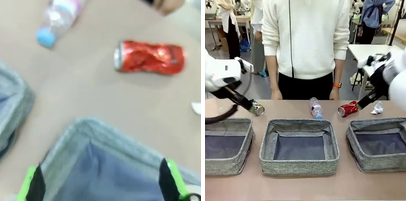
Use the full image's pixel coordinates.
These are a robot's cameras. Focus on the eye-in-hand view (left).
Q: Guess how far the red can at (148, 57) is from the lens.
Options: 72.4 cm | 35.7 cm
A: 35.7 cm
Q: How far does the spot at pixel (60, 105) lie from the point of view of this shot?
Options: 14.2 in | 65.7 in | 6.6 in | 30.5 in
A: 14.2 in
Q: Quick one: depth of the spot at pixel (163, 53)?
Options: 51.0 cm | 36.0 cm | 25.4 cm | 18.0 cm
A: 36.0 cm
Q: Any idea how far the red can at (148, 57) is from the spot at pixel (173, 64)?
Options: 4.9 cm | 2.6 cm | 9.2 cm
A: 4.9 cm
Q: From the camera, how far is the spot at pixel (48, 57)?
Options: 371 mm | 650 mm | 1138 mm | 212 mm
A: 371 mm
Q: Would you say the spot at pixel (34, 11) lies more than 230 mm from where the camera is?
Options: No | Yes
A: Yes
